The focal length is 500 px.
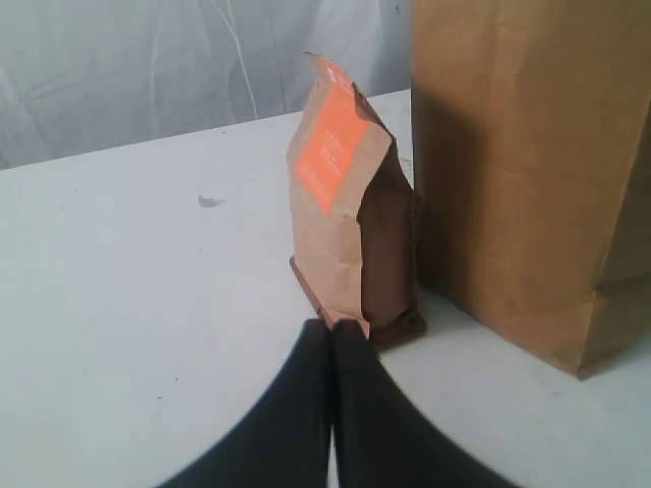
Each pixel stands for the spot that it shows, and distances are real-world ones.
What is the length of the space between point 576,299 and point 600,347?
0.042 meters

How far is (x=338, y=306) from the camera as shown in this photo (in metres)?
0.329

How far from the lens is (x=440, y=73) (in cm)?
27.9

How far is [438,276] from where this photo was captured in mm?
363

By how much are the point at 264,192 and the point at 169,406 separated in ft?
0.908

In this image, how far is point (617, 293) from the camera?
271 millimetres

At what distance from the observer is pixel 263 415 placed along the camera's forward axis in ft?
0.251

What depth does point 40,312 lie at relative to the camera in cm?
41.5

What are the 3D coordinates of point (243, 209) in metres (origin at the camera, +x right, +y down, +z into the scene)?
(-0.084, -0.012, 0.522)

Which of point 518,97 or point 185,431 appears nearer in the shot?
point 518,97

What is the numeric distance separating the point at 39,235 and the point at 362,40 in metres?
0.521

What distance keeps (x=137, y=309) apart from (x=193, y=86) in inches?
18.11

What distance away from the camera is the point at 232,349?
1.164 ft

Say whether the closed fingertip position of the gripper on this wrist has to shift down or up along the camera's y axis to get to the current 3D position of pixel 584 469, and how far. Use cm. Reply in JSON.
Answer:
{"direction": "down", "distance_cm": 9.4}

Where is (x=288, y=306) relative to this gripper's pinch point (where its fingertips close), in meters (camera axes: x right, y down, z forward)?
(-0.029, 0.034, 0.267)

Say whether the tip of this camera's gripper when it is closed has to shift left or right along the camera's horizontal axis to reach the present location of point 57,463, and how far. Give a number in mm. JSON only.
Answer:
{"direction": "left", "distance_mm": 156}

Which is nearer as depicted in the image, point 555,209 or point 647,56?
point 647,56

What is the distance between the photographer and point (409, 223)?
29.9 centimetres

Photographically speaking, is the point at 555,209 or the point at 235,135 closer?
the point at 555,209

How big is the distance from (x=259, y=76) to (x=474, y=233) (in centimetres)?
56.1

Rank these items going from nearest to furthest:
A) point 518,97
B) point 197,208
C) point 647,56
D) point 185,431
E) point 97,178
point 647,56 → point 518,97 → point 185,431 → point 197,208 → point 97,178

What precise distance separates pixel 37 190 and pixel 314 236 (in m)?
0.460

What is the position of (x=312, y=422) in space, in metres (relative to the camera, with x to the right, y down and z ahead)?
(-0.002, 0.030, 0.075)

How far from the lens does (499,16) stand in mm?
234

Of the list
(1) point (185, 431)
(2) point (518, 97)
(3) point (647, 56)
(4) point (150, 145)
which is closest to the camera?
(3) point (647, 56)

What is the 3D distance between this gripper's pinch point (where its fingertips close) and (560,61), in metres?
0.177

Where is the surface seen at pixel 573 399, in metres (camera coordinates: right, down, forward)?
(0.143, 0.102, 0.291)
